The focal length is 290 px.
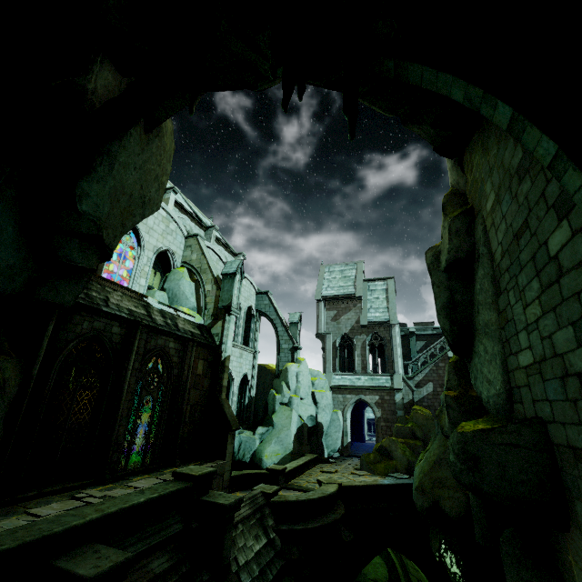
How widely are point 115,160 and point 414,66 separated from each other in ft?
23.9

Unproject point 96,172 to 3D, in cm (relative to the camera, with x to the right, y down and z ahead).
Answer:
(-483, -295, 724)

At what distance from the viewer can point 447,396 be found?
42.8 feet

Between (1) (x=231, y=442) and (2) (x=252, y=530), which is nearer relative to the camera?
(2) (x=252, y=530)

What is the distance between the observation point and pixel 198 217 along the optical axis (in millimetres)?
30438

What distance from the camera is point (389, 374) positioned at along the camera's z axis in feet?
94.9

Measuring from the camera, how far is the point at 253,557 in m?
9.11

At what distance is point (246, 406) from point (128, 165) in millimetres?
24057

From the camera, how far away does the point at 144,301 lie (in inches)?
541

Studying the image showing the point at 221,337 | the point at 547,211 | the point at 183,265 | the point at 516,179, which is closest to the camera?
the point at 547,211

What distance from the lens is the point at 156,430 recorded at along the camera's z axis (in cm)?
1270

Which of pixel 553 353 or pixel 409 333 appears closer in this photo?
pixel 553 353

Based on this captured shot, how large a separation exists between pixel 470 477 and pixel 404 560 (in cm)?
1328

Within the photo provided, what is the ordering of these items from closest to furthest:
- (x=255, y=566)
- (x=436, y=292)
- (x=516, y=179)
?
(x=516, y=179) → (x=255, y=566) → (x=436, y=292)

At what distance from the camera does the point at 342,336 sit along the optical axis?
1267 inches

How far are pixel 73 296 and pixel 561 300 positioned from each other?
11.9 metres

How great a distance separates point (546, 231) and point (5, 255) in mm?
11264

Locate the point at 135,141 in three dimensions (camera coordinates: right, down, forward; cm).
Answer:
(-436, -418, 814)

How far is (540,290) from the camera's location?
644 cm

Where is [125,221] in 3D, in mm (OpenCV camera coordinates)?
(-5282, -2226, 9312)

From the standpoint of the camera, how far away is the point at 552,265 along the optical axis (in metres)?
5.87

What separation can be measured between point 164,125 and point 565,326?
39.5 ft
